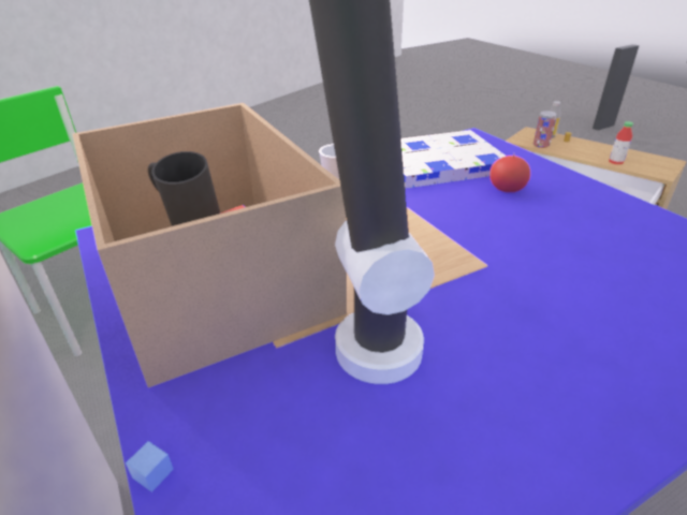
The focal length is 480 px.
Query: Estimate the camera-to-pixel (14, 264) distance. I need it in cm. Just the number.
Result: 186.9
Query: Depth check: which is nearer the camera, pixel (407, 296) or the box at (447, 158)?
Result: pixel (407, 296)
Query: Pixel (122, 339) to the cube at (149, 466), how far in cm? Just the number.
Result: 25.5
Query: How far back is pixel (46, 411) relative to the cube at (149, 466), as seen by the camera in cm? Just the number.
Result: 37.1
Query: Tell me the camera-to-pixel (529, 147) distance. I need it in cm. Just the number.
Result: 225.5
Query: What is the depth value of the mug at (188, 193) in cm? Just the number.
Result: 66.0
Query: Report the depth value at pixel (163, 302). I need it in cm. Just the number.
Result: 57.7
